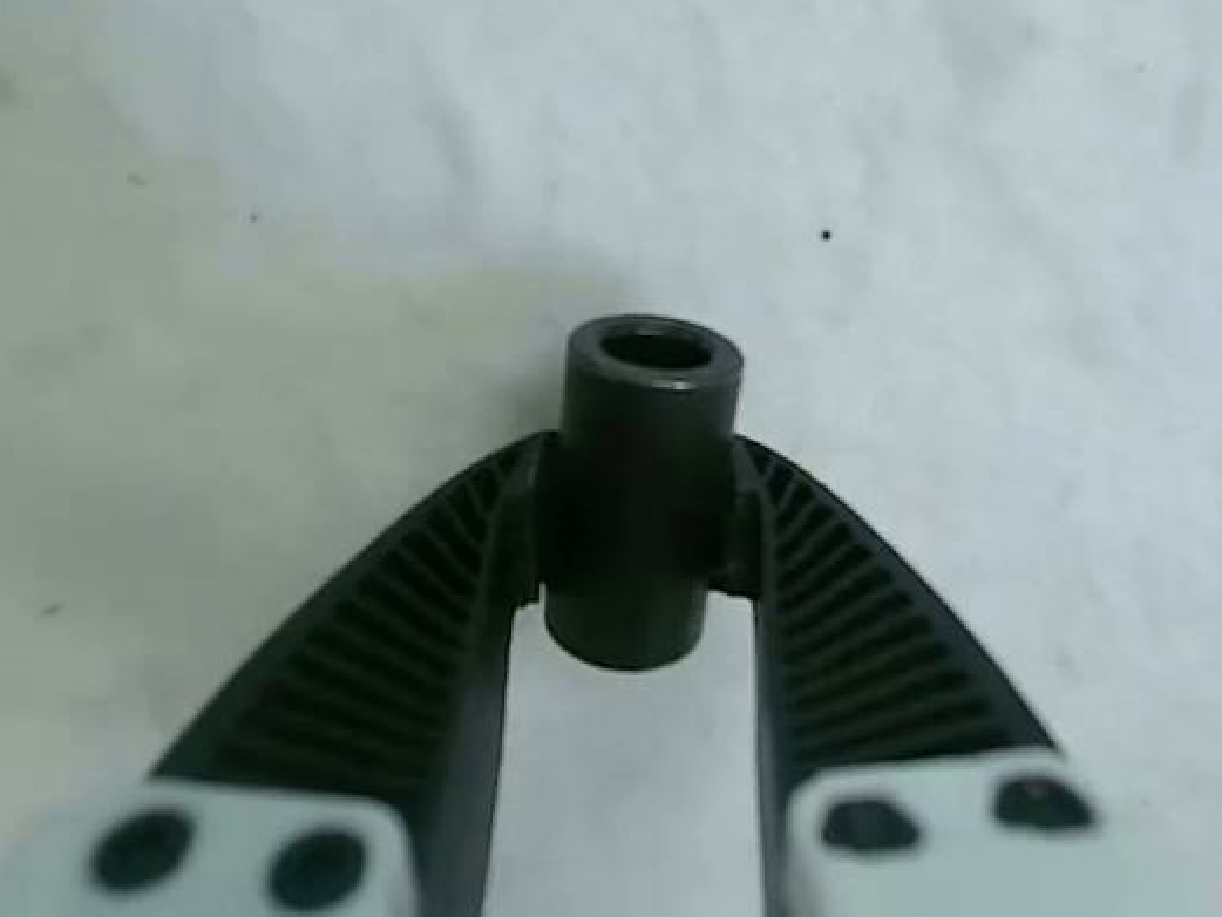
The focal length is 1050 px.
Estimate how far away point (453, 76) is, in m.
0.122
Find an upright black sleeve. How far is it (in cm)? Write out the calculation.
Position in the image: (650, 428)
Opposite edges: (630, 670), (656, 317)
Size in pixels = √((656 − 630)² + (670 − 317)²) = 354 px
Real size ≈ 4.1 cm
Depth = focal length × real size / size in pixels = 1050 × 4.1 / 354 = 12.2 cm
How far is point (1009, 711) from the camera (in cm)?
8.9
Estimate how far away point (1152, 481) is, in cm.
13.3
